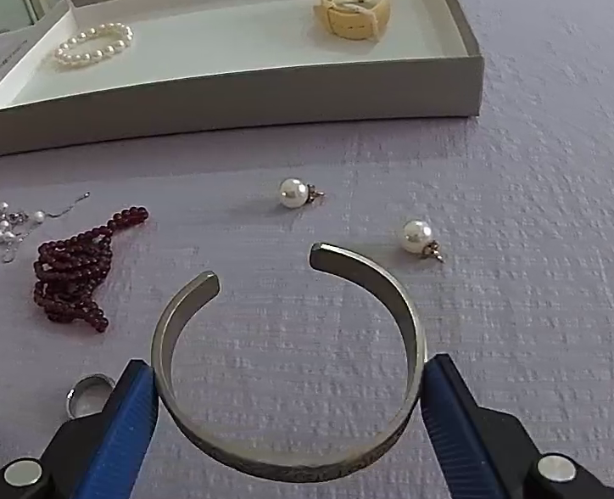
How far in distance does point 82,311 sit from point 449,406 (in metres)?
0.154

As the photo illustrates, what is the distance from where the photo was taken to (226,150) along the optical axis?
0.262m

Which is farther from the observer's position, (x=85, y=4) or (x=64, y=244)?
(x=85, y=4)

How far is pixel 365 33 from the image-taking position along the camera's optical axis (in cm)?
31.9

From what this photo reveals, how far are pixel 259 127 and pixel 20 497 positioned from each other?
0.232 m

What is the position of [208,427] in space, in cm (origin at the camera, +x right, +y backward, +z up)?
(-3.2, -16.2, -5.8)

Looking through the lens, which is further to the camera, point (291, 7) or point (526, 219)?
point (291, 7)

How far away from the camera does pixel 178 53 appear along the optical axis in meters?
0.348

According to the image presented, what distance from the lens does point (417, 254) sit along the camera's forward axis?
7.88 inches

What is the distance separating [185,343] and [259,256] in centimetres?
4.7

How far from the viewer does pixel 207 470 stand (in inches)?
5.98

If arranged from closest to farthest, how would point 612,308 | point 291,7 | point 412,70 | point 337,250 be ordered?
point 337,250 → point 612,308 → point 412,70 → point 291,7

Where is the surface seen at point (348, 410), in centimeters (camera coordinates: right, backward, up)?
(1.4, -16.1, -5.1)

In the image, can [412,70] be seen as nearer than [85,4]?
Yes

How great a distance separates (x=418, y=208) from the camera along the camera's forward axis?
218 millimetres

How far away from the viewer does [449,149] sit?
0.790 ft

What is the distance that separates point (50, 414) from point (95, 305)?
0.152 ft

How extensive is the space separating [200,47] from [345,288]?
0.780 ft

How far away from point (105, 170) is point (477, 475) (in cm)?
24.6

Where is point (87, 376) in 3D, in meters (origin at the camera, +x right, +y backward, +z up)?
(-0.082, -0.180, -0.048)

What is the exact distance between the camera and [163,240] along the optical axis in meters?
0.223

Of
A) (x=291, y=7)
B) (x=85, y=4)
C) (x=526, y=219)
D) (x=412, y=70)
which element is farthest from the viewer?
(x=85, y=4)

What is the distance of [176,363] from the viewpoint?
18.0 cm
